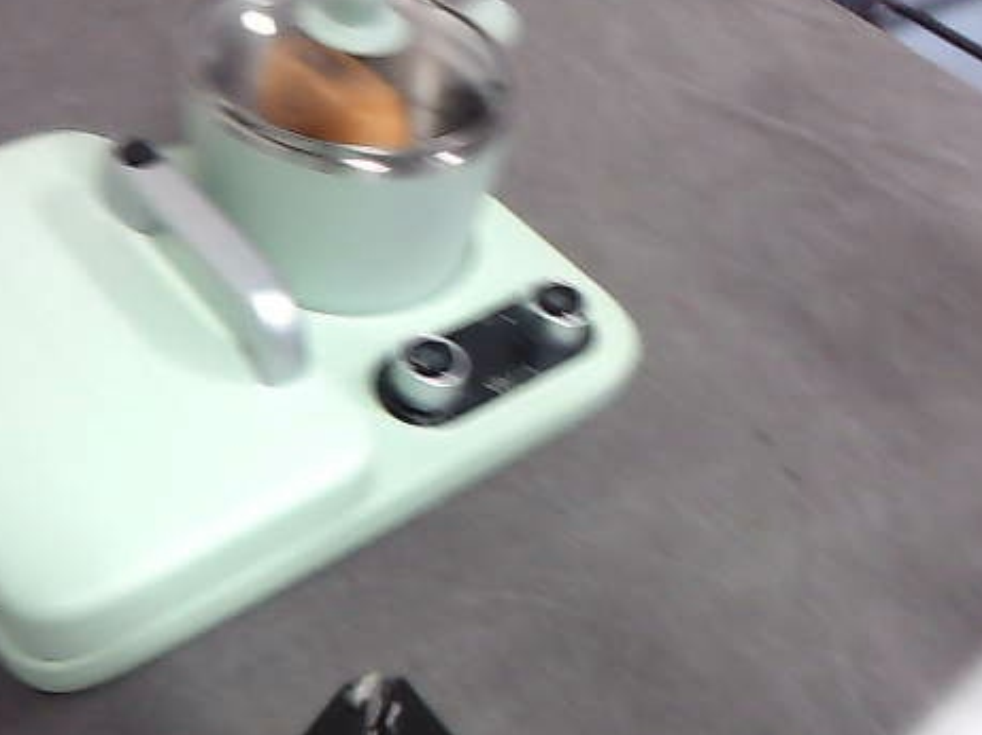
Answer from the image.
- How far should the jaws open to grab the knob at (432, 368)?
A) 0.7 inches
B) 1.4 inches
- B)
